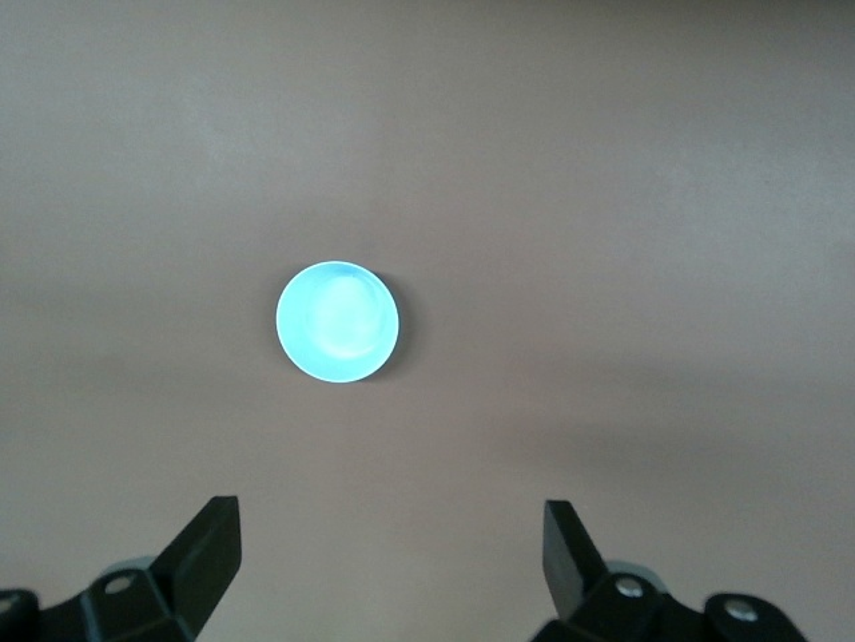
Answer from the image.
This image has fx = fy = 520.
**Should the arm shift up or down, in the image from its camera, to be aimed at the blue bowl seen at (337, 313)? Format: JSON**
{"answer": "up"}

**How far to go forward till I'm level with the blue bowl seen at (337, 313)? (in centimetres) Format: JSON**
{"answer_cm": 38.1}

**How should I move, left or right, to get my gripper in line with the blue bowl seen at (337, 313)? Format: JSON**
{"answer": "left"}

